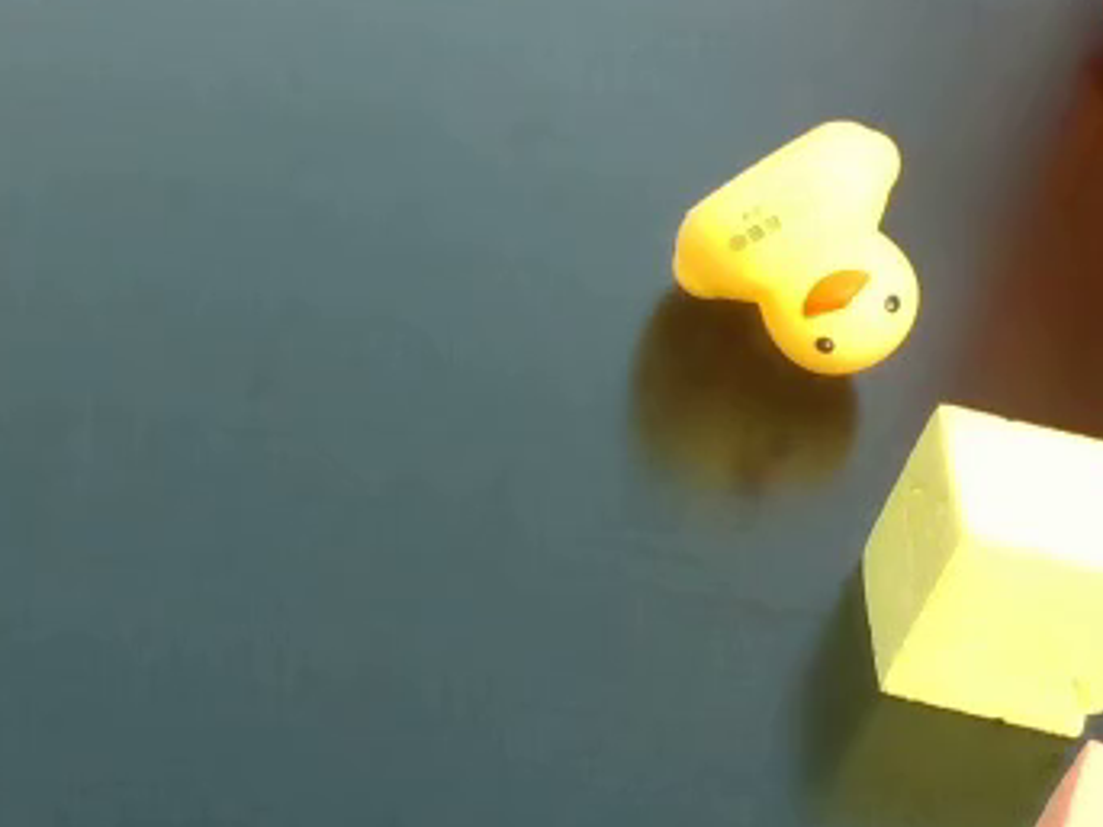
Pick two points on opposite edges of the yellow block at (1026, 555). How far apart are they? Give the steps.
Real size ≈ 4.9 cm
Endpoints: (989, 715), (1056, 433)
Size in the image = √((1056 − 989)² + (715 − 433)²) = 290 px
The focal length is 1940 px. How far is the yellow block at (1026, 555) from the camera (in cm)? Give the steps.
Distance from the camera = focal length × real size / size in the image = 1940 × 4.9 / 290 = 32.8 cm
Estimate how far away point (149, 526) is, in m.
0.33
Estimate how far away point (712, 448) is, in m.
0.38
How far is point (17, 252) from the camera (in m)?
0.38
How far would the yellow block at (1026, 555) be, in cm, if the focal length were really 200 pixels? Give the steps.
Distance from the camera = focal length × real size / size in the image = 200 × 4.9 / 290 = 3.4 cm
